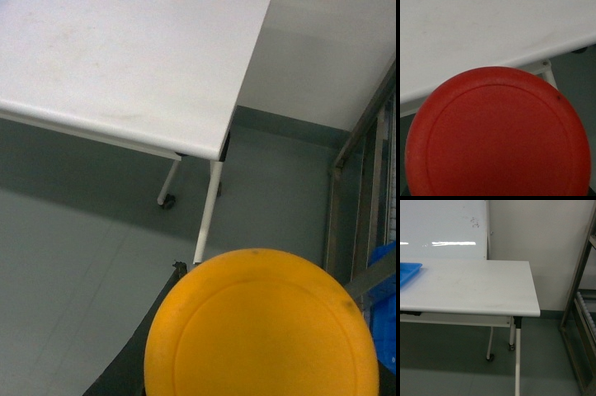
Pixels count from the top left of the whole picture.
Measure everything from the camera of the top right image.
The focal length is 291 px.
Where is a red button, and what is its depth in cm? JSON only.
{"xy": [497, 157], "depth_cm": 6.0}
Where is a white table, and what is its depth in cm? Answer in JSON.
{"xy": [461, 13], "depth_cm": 60.4}
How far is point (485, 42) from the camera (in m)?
0.523
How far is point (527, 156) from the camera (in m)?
0.060
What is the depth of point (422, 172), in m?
0.061
